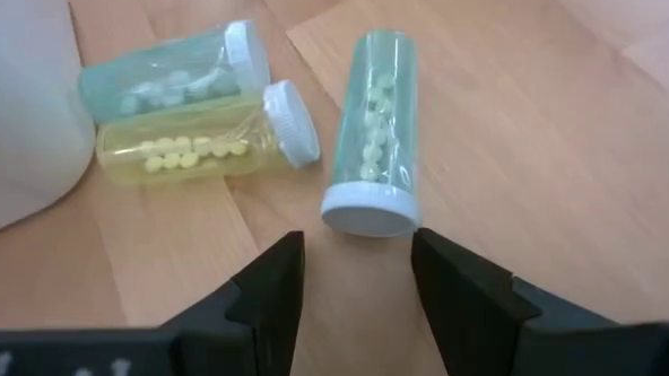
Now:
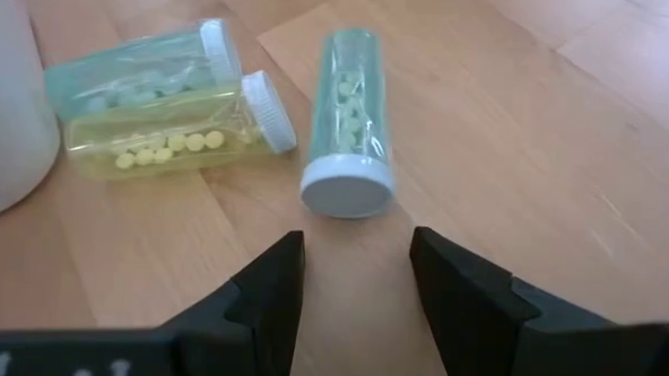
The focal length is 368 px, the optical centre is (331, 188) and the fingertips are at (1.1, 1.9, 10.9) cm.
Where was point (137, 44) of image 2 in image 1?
[165, 47]
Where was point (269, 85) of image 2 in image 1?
[292, 96]
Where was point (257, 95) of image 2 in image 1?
[278, 109]
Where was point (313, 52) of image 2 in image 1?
[345, 51]
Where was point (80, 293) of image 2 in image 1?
[112, 292]
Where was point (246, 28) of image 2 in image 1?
[278, 21]
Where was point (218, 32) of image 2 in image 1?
[243, 36]
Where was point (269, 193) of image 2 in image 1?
[289, 204]
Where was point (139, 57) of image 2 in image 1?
[168, 61]
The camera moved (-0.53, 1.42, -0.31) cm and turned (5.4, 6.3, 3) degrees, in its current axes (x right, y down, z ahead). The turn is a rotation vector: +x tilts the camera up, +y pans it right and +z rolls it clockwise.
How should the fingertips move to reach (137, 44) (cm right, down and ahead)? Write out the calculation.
In image 1: (165, 47)
Lens distortion: small
Without the rotation = (165, 47) rotated by (-5.4, -6.3, -3) degrees = (113, 89)
Disparity in y = 89 - 44 = 45 px
Pixels from centre = 89 - 188 = -99 px
Depth = (focal length * move down - pixels from centre * move ahead) / disparity = (368 * 1.42 - (-99) * (-0.31)) / 45 = (522.56 - 30.69) / 45 = 491.87 / 45 = 10.9 cm
Right of the camera = (x - centre x) * depth / focal length = (137 - 331) * 10.9 / 368 = -5.7 cm
Down from the camera = (y - centre y) * depth / focal length = (44 - 188) * 10.9 / 368 = -4.3 cm
From the fingertips = (right, down, depth) - fingertips = (-5.7, -4.3, 10.9) - (1.1, 1.9, 10.9) = (-6.8, -6.2, 0.0) cm
Would closing now pinch that exact spot? no
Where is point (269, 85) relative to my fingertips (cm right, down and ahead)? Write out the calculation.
In image 1: (292, 96)
Lens distortion: small
Without the rotation = (292, 96) rotated by (-5.4, -6.3, -3) degrees = (248, 134)
Disparity in y = 134 - 85 = 49 px
Pixels from centre = 134 - 188 = -54 px
Depth = (focal length * move down - pixels from centre * move ahead) / disparity = (368 * 1.42 - (-54) * (-0.31)) / 49 = (522.56 - 16.74) / 49 = 505.82 / 49 = 10.3 cm
Right of the camera = (x - centre x) * depth / focal length = (269 - 331) * 10.3 / 368 = -1.7 cm
Down from the camera = (y - centre y) * depth / focal length = (85 - 188) * 10.3 / 368 = -2.9 cm
From the fingertips = (right, down, depth) - fingertips = (-1.7, -2.9, 10.3) - (1.1, 1.9, 10.9) = (-2.8, -4.8, -0.6) cm
Would closing now pinch that exact spot? no
